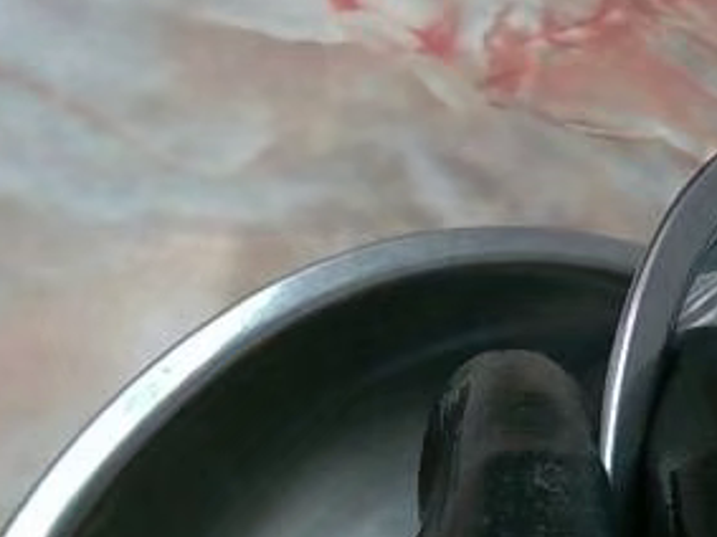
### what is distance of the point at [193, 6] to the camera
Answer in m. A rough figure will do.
about 0.21 meters

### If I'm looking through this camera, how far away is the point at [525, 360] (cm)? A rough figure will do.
about 10 centimeters

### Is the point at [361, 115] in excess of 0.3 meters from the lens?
no

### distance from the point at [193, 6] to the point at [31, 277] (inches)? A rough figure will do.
about 3 inches

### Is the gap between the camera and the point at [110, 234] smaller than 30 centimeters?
yes

